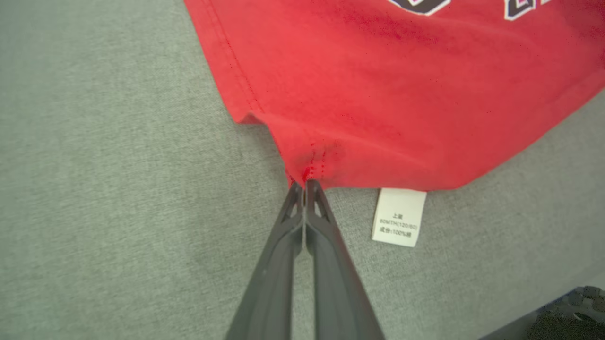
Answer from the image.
Question: How wide must the gripper open to fit around the white care label in cm? Digits only.
Answer: 2.7

Question: Let me know the depth of the white care label. [cm] Digits only.
Answer: 12.3

